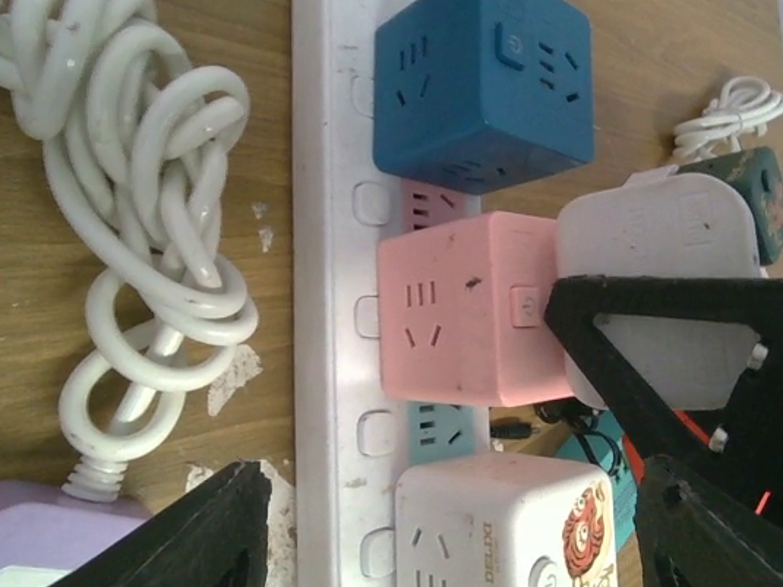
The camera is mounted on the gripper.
For the pink block at [464, 283] versus the white plug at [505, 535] in the camera frame, the vertical direction is up.
As seen in the photo, from the white plug the gripper is off to the left.
Compared with the blue block at [483, 66], the jaws are further to the left in the image.
Vertical direction of the white plug from the blue block at [483, 66] in the frame: down
